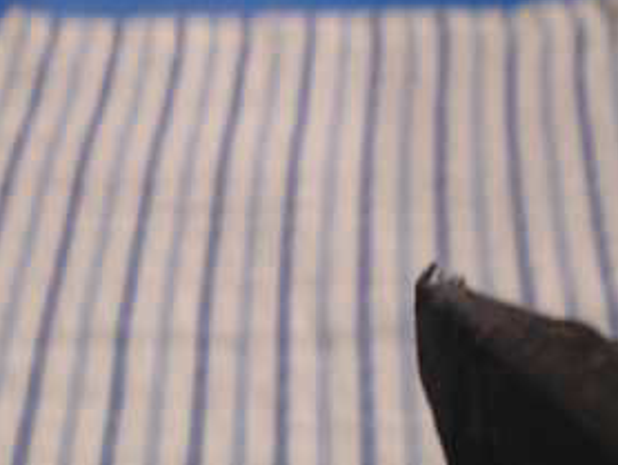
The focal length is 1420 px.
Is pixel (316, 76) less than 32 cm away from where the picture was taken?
No.
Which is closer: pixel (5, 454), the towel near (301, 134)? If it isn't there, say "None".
Pixel (5, 454).
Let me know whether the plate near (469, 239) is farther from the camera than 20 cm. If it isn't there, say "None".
None
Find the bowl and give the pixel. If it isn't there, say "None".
None
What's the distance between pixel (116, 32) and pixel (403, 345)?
About 22.0 cm.
